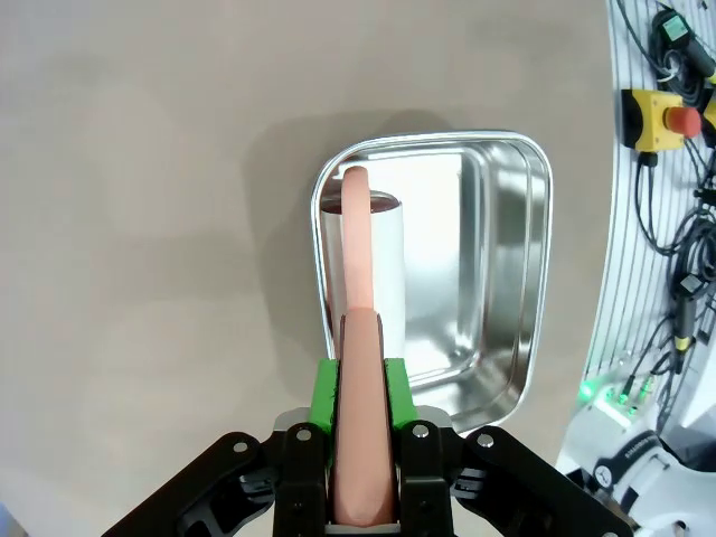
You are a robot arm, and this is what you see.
Operator: Q: distance between the small rectangular polished steel pan at (509, 281) and the red button at (686, 122)? Use inches.
Robot: 14 inches.
Operator: Q: distance between the white cylindrical roller at (386, 274) and the plain matte beige-brown desk at (145, 225)? Use inches.
Robot: 5 inches.
Operator: Q: distance between the spot at pixel (67, 323) and the spot at pixel (128, 125)? Use inches.
Robot: 5 inches.
Operator: Q: distance between the spot at pixel (430, 137) and the spot at pixel (180, 237)? Use inches.
Robot: 6 inches.
